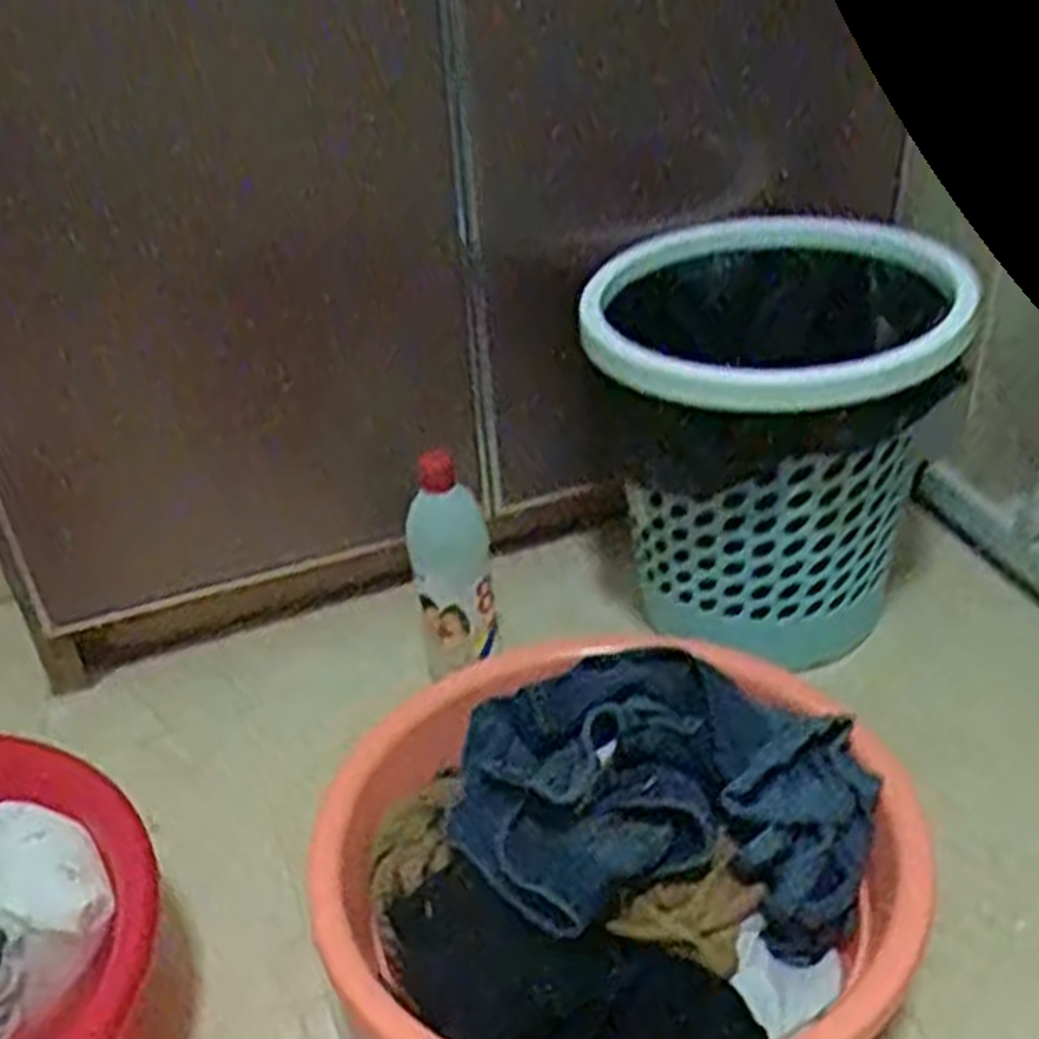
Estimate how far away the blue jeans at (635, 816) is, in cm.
71.1
